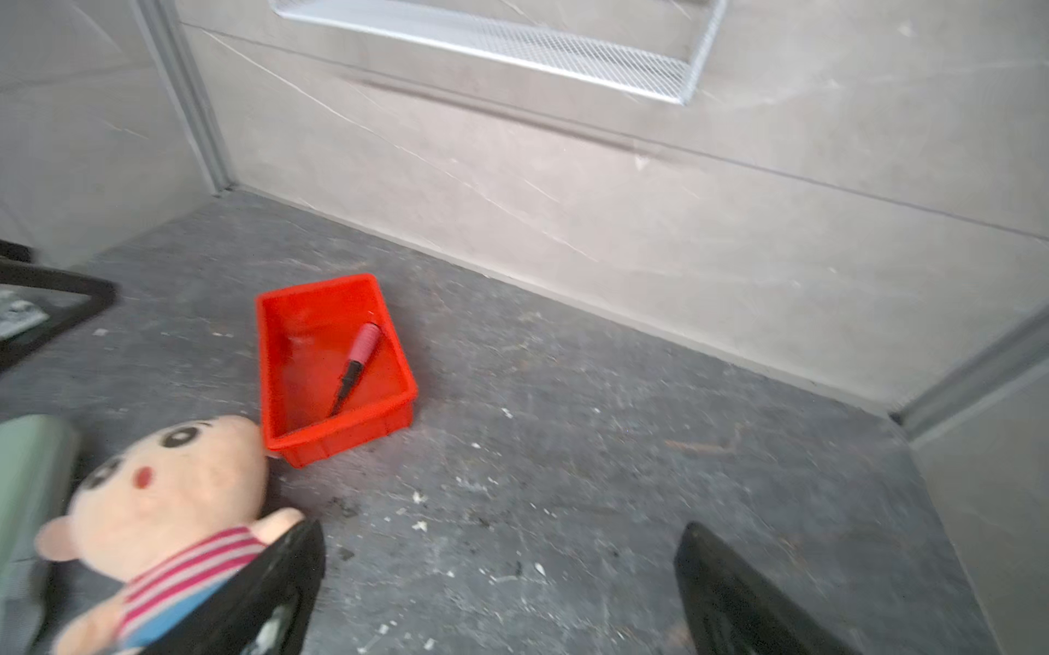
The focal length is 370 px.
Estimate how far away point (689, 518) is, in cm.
36.1
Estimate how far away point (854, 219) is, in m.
0.393
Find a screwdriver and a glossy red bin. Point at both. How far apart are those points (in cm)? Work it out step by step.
Screwdriver: pixel (369, 333), depth ~ 44.2 cm
Glossy red bin: pixel (311, 317), depth ~ 44.9 cm
Offset in the image plane ~ 7.5 cm
Depth offset = 44.9 - 44.2 = 0.7 cm
Straight-line distance = sqrt(offset in the image plane**2 + depth offset**2) = sqrt(7.5**2 + 0.7**2) = 7.5 cm
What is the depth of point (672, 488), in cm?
37.9
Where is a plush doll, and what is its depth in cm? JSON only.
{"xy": [161, 526], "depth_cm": 24.3}
